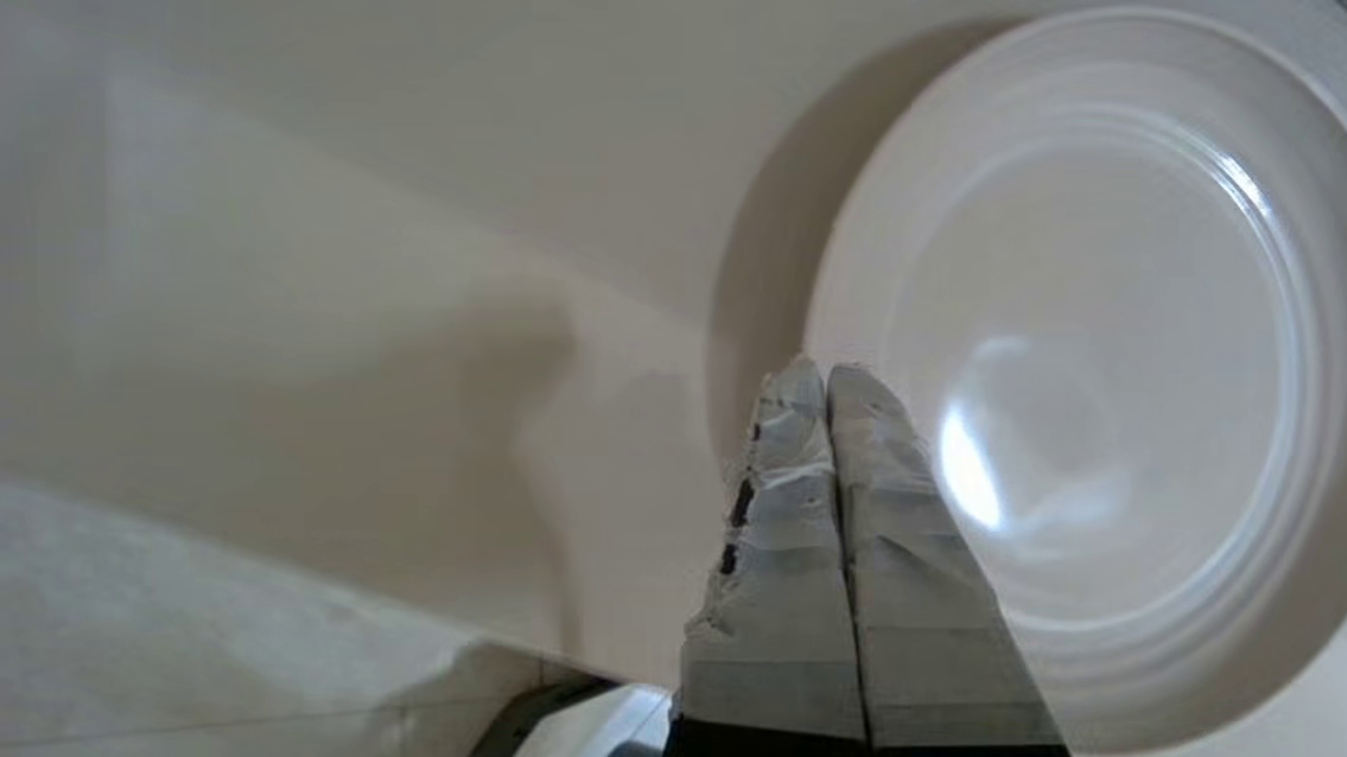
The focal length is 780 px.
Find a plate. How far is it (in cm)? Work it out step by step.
Position in the image: (1116, 286)
Edges: (962, 62), (1338, 624)
Span in the image = √((1338 − 962)² + (624 − 62)²) = 676 px
Actual span ≈ 20.0 cm
Distance from the camera = focal length × actual span / span in the image = 780 × 20.0 / 676 = 23.1 cm
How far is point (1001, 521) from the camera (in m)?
0.225
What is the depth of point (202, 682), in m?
0.956
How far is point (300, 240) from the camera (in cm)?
16.8
